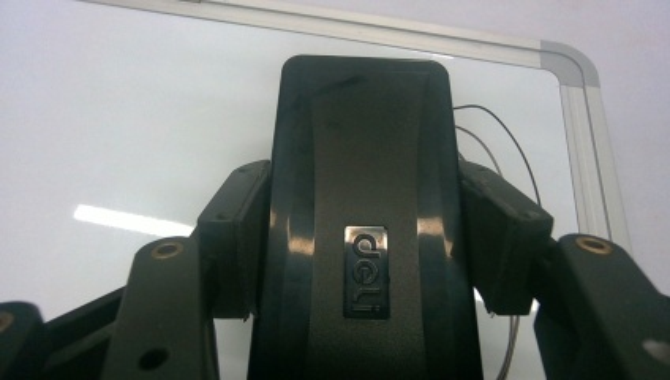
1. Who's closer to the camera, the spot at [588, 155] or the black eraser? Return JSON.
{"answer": "black eraser"}
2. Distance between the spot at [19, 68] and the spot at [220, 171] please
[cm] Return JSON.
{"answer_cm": 11.1}
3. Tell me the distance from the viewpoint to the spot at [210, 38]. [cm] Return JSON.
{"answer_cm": 16.7}
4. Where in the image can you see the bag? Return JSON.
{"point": null}
